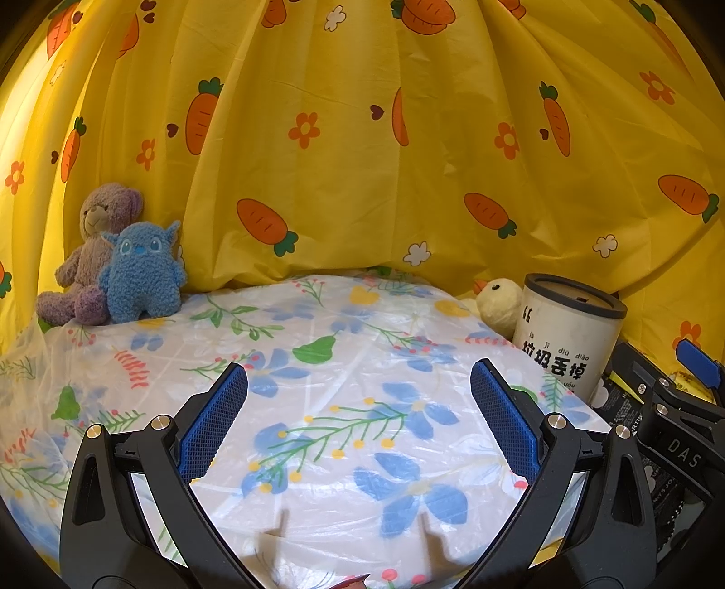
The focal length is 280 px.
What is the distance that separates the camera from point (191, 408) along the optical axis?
7.3cm

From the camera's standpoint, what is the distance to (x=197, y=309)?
1.563 feet

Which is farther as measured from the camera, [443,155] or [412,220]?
[443,155]

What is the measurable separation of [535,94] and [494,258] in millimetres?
469

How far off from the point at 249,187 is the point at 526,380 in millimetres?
634

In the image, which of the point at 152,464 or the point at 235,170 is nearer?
the point at 152,464

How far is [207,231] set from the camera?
1.539 feet

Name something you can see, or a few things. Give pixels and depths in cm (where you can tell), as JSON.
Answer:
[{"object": "blue plush monster", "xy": [142, 274], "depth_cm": 40.4}, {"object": "floral plastic tablecloth", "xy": [316, 362], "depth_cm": 37.5}, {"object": "yellow duck plush", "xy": [498, 303], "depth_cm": 54.9}, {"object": "yellow carrot curtain", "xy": [362, 158], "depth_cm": 49.6}, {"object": "purple teddy", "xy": [97, 253]}]

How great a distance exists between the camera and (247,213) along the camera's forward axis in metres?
0.558

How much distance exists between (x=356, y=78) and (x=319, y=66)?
3.95 inches

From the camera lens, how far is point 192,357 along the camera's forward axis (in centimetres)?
34.7

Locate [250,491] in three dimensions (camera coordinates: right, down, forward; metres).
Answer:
(-0.092, 0.173, 0.175)

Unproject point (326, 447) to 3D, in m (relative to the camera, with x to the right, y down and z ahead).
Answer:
(-0.031, 0.154, 0.236)

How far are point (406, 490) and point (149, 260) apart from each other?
548 millimetres

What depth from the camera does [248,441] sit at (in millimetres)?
229

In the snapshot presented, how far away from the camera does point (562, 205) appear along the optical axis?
0.503 m

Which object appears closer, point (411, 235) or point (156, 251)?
point (156, 251)

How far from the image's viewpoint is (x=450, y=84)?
0.489 m
